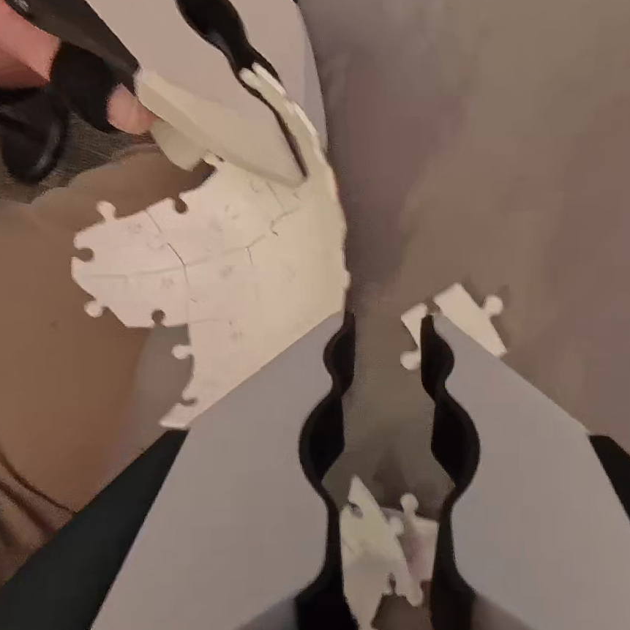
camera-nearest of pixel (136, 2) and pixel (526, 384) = pixel (526, 384)
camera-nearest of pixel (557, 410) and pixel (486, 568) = pixel (486, 568)
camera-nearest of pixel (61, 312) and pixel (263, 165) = pixel (263, 165)
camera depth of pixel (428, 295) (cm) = 20.1
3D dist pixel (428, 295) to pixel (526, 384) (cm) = 10.1
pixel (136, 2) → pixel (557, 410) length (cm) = 17.6
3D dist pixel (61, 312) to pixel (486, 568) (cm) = 35.0
